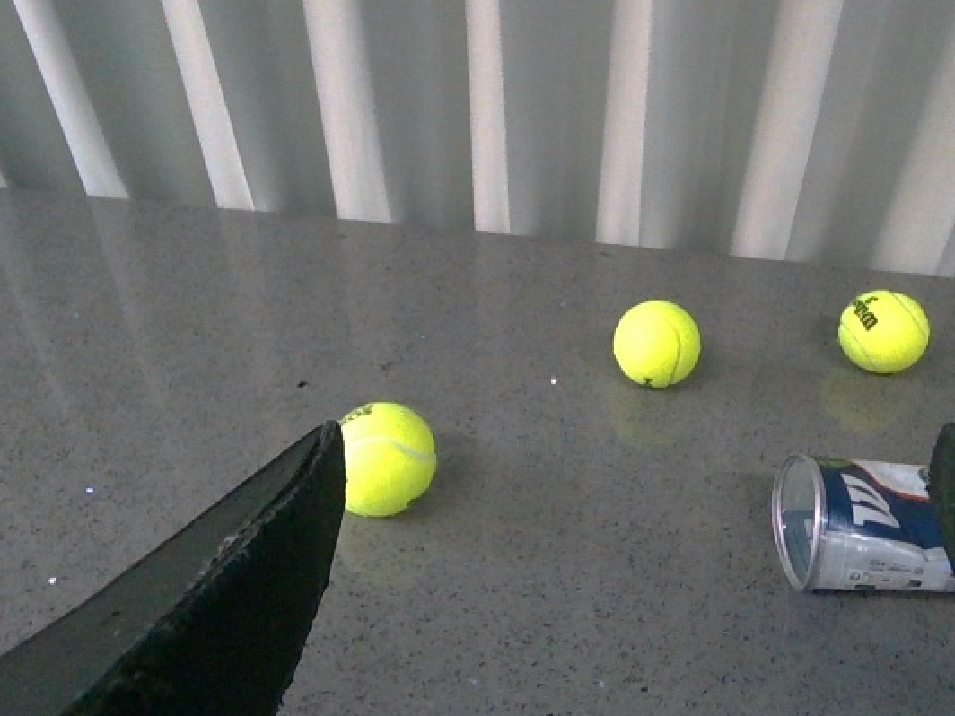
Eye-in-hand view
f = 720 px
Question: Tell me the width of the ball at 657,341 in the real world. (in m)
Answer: 0.065 m

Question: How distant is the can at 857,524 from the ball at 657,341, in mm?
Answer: 202 mm

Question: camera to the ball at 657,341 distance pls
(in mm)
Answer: 530 mm

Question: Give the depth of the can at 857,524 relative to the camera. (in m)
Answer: 0.366 m

